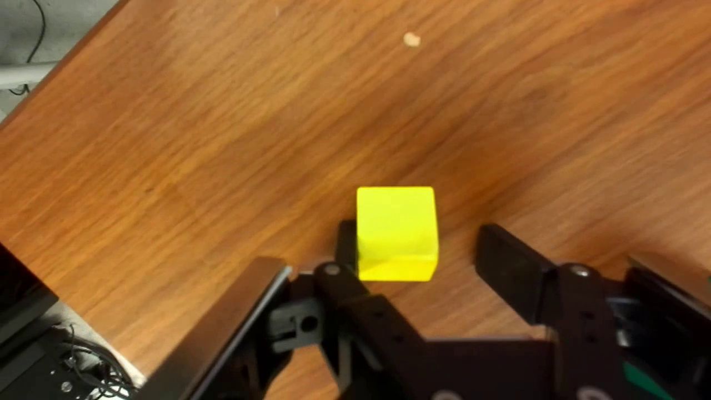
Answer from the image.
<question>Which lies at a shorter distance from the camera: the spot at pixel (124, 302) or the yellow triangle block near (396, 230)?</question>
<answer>The yellow triangle block near (396, 230).</answer>
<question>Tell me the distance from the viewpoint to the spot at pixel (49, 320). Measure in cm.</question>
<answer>110.5 centimeters.</answer>
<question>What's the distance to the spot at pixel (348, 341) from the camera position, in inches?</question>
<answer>4.1 inches.</answer>
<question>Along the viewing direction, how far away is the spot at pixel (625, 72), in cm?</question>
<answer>14.5 centimeters.</answer>
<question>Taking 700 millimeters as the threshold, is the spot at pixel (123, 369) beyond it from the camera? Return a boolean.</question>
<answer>True</answer>
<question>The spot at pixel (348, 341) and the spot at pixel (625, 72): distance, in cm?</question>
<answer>13.4 centimeters.</answer>
